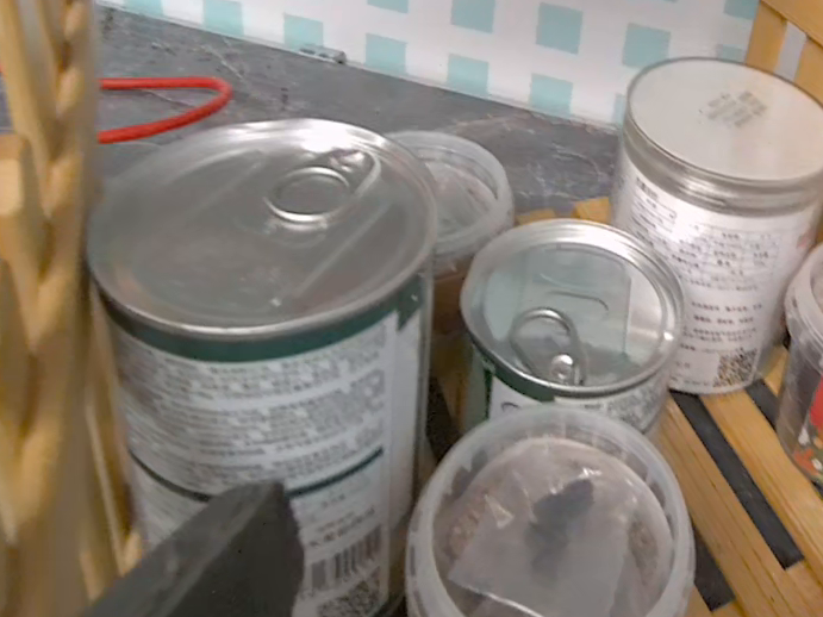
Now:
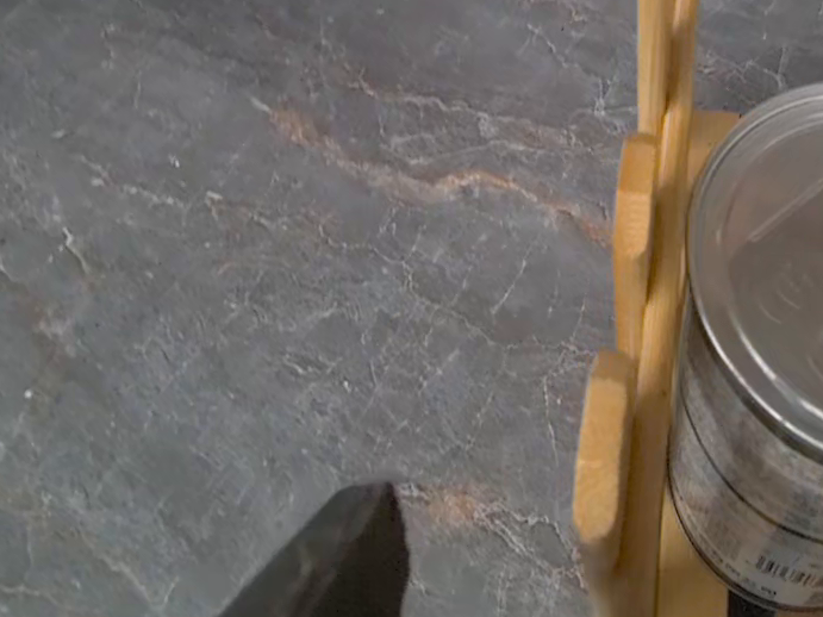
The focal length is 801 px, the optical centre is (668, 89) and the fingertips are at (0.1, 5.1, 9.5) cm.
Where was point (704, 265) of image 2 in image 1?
[110, 263]
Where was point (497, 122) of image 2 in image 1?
out of view
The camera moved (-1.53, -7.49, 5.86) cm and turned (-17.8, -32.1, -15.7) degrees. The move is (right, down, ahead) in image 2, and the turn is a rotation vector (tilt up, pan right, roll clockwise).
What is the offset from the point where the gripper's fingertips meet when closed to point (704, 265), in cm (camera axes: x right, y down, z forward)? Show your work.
In image 1: (110, 263)
Lens distortion: small
With the camera's turn undone = (110, 263) rotated by (17.8, 32.1, 15.7) degrees = (637, -74)
Disparity in y = -74 - 265 = -339 px
Pixels from centre = -74 - 89 = -163 px
Depth = (focal length · move down - pixels from centre · move ahead) / disparity = (801 · (-7.49) - (-163) · 5.86) / (-339) = (-5999.49 - (-955.18)) / (-339) = -5044.31 / (-339) = 14.9 cm
Right of the camera ≈ 0.7 cm
Down from the camera ≈ 3.0 cm
From the fingertips = (right, down, depth) - fingertips = (0.7, 3.0, 14.9) - (0.1, 5.1, 9.5) = (0.6, -2.1, 5.4) cm
Would the fingertips close on that exact spot? no
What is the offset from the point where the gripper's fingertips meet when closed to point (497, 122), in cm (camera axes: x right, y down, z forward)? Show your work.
In image 1: out of view, so can't triangulate
Depth by eye ≈ 34.3 cm
Right of the camera = (x - centre x) · depth / focal length = (497 - 668) · 34.3 / 801 = -7.3 cm
Down from the camera = (y - centre y) · depth / focal length = (122 - 89) · 34.3 / 801 = 1.4 cm
From the fingertips = (right, down, depth) - fingertips = (-7.3, 1.4, 34.3) - (0.1, 5.1, 9.5) = (-7.4, -3.7, 24.8) cm
Would the fingertips close on that exact spot? no
